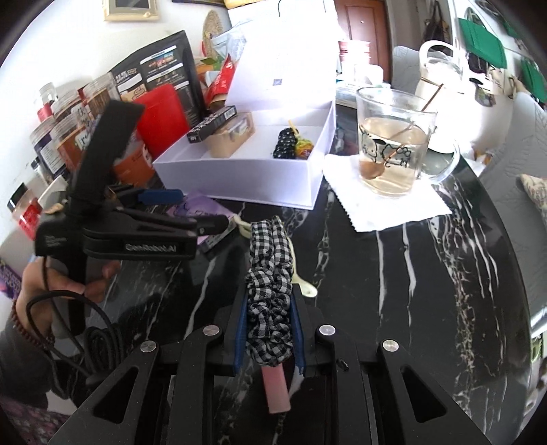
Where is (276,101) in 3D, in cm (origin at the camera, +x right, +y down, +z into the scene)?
(1.4, -24.7, 33.9)

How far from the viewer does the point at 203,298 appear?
0.578 ft

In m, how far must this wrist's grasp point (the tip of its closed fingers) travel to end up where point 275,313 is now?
0.028

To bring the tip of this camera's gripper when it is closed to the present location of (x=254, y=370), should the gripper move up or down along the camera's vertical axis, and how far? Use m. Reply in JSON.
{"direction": "down", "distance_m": 0.063}

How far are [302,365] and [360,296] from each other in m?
0.105

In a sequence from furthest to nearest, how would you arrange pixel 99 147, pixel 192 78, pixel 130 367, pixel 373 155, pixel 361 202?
1. pixel 192 78
2. pixel 361 202
3. pixel 373 155
4. pixel 99 147
5. pixel 130 367

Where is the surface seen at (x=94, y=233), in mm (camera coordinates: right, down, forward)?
(-103, 0, 92)

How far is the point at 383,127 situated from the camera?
0.150 m

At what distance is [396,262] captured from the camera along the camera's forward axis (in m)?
0.162

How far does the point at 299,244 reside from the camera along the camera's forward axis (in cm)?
19.6

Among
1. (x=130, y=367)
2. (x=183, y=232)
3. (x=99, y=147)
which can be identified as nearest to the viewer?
(x=130, y=367)

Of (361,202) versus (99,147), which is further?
(361,202)

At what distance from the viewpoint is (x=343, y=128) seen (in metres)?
0.341

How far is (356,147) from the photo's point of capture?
0.291 m

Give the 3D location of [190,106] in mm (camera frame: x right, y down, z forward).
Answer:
(-176, -287, 390)

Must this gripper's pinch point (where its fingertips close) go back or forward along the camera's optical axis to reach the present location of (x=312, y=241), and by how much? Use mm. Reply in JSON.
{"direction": "forward", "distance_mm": 66}

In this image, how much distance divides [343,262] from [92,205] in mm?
197

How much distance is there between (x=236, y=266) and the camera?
0.193m

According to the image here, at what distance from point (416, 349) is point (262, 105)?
17.02 inches

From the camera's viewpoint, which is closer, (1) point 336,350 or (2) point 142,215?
(1) point 336,350

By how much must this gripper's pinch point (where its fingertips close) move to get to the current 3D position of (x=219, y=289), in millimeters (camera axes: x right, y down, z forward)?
(-45, 13, 50)

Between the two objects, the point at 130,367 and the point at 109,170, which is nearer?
the point at 130,367

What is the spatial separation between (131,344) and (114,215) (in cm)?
13.0

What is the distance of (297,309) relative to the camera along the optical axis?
9.2 cm

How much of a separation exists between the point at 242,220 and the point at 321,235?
3.42 inches

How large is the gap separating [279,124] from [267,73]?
0.396ft

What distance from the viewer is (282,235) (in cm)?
13.5
